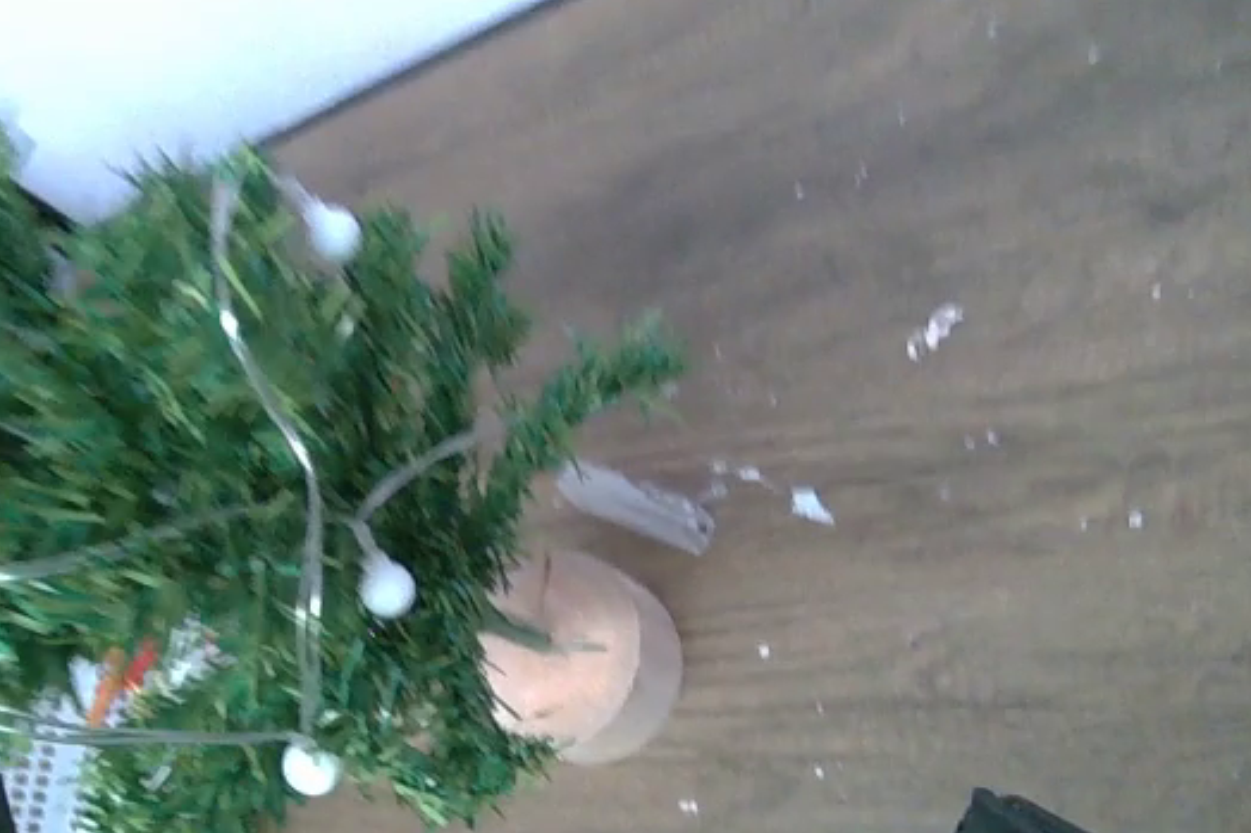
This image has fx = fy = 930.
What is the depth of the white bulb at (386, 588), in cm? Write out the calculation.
True size ≈ 1.6 cm
Edge pixels: (363, 574), (412, 604)
Apparent size = √((412 − 363)² + (604 − 574)²) = 57 px
Depth = focal length × true size / apparent size = 930 × 1.6 / 57 = 26.1 cm
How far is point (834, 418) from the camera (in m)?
0.45
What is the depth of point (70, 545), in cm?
21.9
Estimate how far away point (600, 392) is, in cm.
30.4
